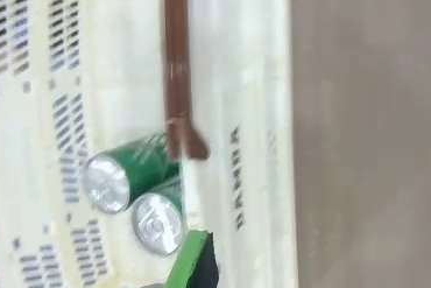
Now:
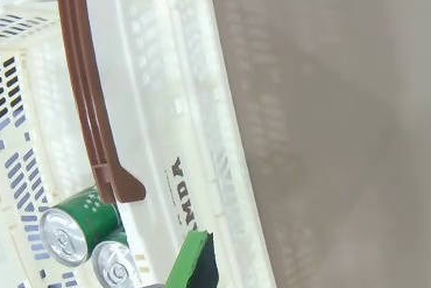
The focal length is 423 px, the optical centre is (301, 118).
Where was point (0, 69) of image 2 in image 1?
[63, 10]
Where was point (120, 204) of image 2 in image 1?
[186, 160]
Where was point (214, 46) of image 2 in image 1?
[283, 25]
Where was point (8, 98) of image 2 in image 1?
[66, 40]
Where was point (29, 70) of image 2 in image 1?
[92, 16]
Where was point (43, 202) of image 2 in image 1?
[83, 147]
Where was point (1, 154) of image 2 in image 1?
[51, 93]
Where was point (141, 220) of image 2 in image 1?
[201, 179]
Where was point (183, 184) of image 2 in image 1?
[237, 152]
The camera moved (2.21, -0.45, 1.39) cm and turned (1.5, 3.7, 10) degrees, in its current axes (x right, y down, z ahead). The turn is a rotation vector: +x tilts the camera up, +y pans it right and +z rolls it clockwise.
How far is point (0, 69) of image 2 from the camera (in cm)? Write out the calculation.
Match in image 1: (63, 10)
Lens distortion: too large to triangulate
Depth by eye ≈ 37.0 cm
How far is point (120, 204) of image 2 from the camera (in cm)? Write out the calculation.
Match in image 1: (186, 160)
Lens distortion: too large to triangulate
Depth by eye ≈ 19.8 cm
